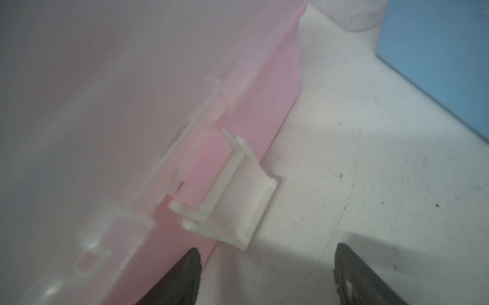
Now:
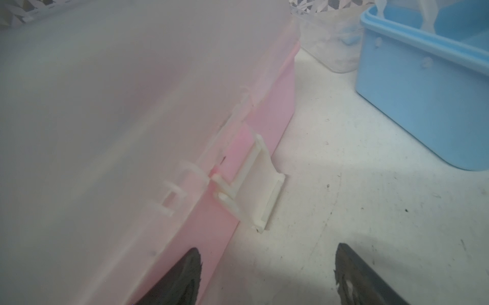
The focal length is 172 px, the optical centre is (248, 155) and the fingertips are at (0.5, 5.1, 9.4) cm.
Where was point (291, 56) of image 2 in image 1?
[294, 21]
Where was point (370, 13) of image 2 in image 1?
out of view
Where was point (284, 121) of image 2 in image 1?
[284, 108]
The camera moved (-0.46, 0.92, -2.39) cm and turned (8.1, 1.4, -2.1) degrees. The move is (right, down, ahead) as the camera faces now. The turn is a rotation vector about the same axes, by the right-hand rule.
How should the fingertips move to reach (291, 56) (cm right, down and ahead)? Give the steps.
Match in image 1: (294, 21)
Lens distortion: small
Corrected for the turn = (294, 21) rotated by (-8.1, -1.4, 2.1) degrees = (290, 59)
Shift in y = 59 - 56 = 3 px, too small to triangulate
Depth by eye ≈ 15.2 cm
Right of the camera ≈ 3.9 cm
Down from the camera ≈ -8.2 cm
Offset = (right, down, depth) - fingertips = (3.9, -8.2, 15.2) - (0.5, 5.1, 9.4) = (3.4, -13.3, 5.8) cm
Is that point where the fingertips would close? no
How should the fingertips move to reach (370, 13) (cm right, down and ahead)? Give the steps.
Match in image 1: out of view, so can't triangulate
Depth by eye ≈ 15.8 cm
Right of the camera ≈ 11.2 cm
Down from the camera ≈ -12.2 cm
Offset = (right, down, depth) - fingertips = (11.2, -12.2, 15.8) - (0.5, 5.1, 9.4) = (10.7, -17.3, 6.4) cm
Is that point where the fingertips would close? no
